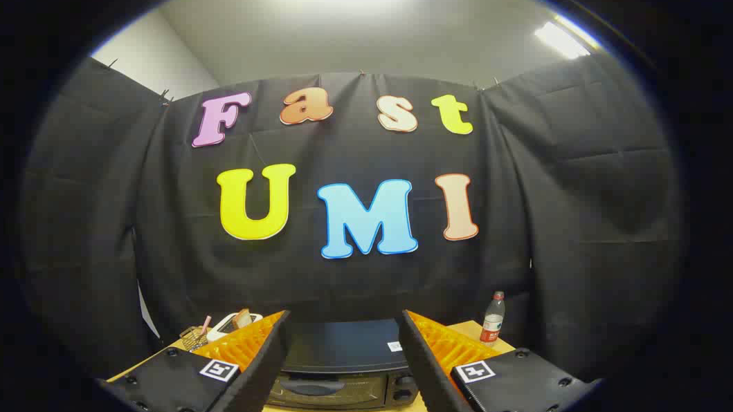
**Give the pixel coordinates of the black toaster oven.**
(x=341, y=374)

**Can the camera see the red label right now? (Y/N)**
Y

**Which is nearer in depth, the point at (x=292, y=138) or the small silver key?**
I don't see the small silver key anywhere in the frame.

